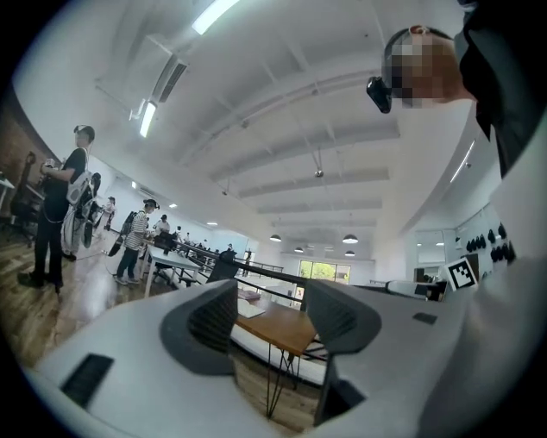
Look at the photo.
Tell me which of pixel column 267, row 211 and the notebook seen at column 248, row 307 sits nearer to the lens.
The notebook seen at column 248, row 307

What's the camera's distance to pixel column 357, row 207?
433.6 centimetres

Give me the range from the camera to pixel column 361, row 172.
309.2 centimetres

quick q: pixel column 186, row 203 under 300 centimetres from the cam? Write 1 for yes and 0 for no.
0

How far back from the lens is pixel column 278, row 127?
237.3 centimetres

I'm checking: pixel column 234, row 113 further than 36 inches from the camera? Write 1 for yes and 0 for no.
1

